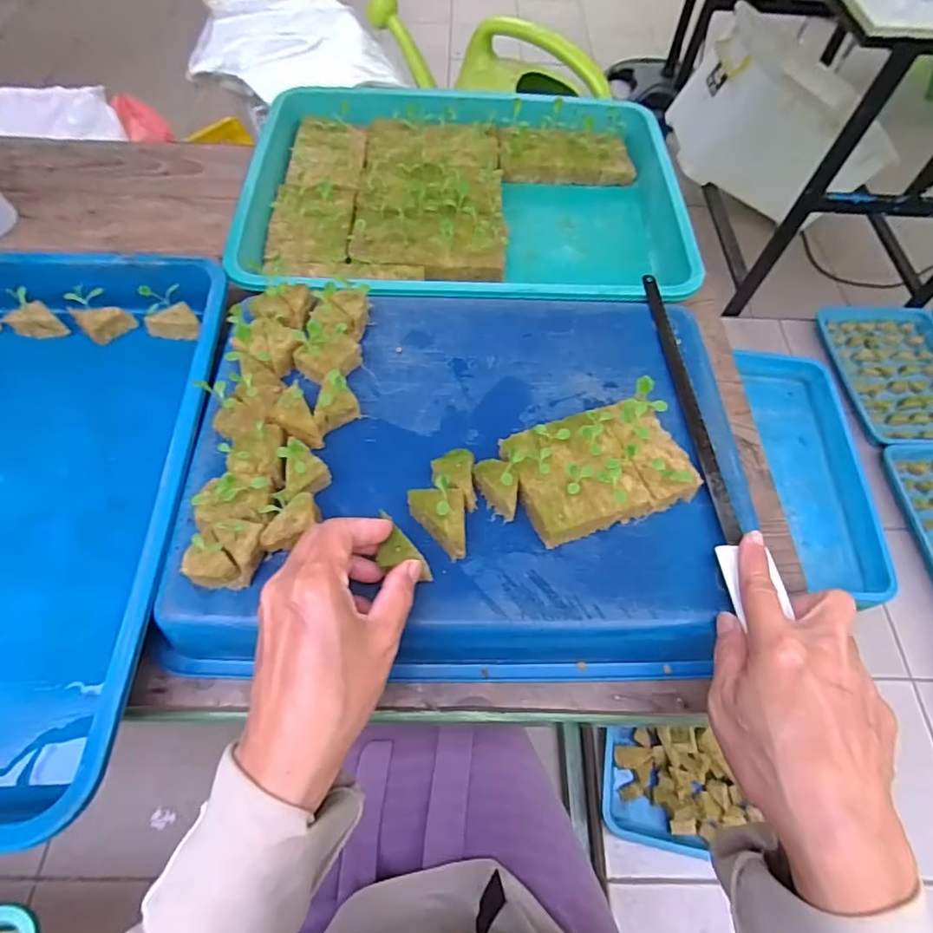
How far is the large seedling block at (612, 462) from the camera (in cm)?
35.8
